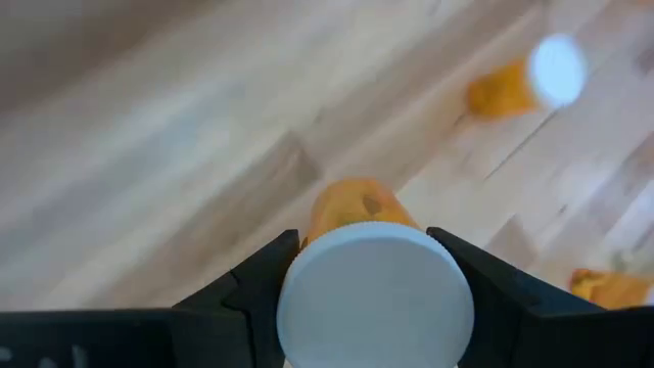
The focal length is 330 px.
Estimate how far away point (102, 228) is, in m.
0.198
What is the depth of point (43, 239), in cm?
18.9
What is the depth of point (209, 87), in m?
0.219
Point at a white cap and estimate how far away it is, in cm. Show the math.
Position in the image: (375, 312)
Opposite edges: (281, 294), (471, 294)
Span in the image = 471 - 281 = 190 px
Actual span ≈ 4.3 cm
Depth = focal length * actual span / span in the image = 330 * 4.3 / 190 = 7.5 cm
